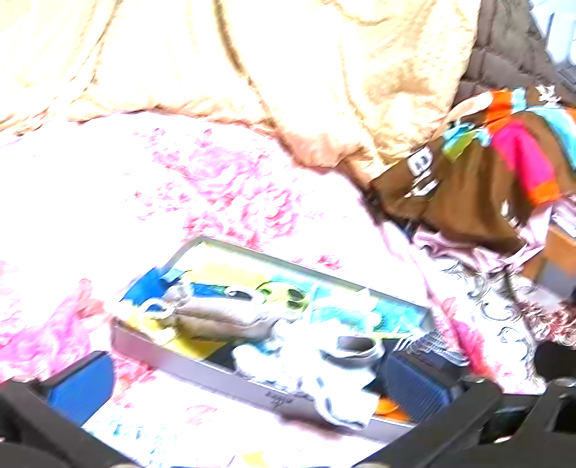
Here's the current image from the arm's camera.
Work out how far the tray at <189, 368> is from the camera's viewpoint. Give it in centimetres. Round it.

37

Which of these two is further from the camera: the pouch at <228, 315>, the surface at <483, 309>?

surface at <483, 309>

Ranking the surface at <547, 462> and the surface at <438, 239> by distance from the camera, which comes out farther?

surface at <438, 239>

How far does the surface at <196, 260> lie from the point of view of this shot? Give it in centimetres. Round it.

57

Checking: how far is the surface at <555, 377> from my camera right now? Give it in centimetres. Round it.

16

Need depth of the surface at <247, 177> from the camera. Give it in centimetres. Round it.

77

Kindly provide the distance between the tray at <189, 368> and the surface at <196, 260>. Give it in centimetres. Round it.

22

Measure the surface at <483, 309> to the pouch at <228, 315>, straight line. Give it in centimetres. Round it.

44

